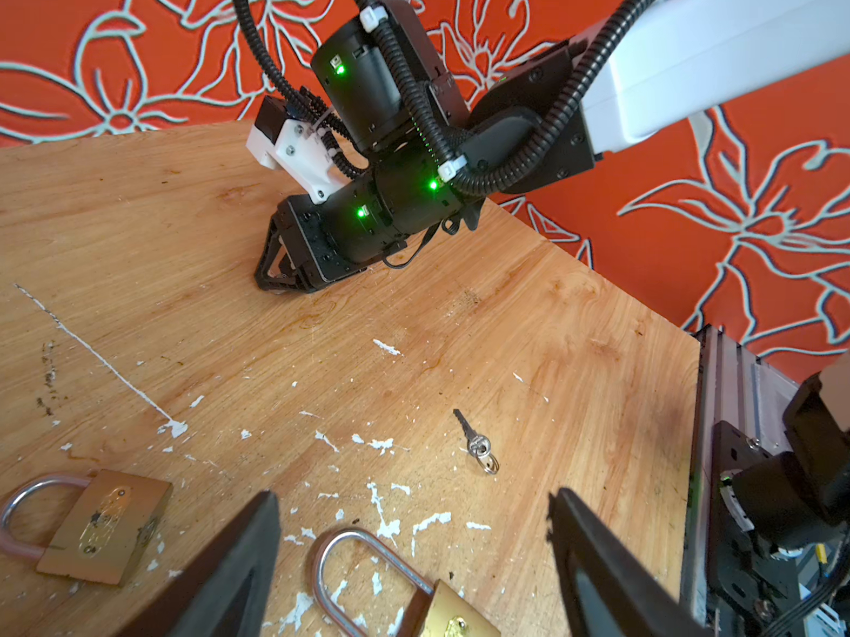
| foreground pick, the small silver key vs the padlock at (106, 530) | The padlock |
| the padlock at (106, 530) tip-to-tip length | 3.1 inches |
